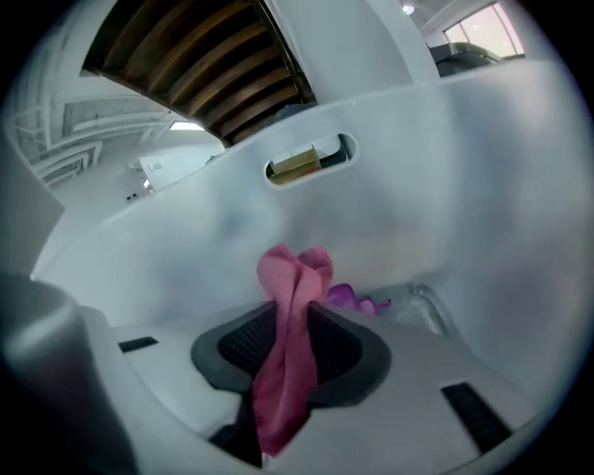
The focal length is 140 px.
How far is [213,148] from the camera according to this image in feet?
10.862

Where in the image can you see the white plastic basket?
[418, 186]

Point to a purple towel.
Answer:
(345, 297)

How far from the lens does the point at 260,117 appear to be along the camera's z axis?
1.544 metres

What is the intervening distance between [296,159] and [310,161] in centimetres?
15.4

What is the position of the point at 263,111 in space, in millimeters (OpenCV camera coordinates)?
(-400, -1529, 1404)

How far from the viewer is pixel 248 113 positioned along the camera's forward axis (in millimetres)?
1397

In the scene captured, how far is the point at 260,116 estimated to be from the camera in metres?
1.511

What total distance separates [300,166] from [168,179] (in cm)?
255.8

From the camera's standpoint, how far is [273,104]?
1.326m

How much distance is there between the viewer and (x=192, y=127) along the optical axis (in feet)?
6.348

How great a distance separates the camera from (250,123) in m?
1.619

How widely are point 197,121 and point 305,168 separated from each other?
1629mm

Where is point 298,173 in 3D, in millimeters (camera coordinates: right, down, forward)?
(19, -331, 740)

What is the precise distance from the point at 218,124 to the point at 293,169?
166.0cm

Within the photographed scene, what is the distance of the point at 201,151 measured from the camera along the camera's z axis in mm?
2828
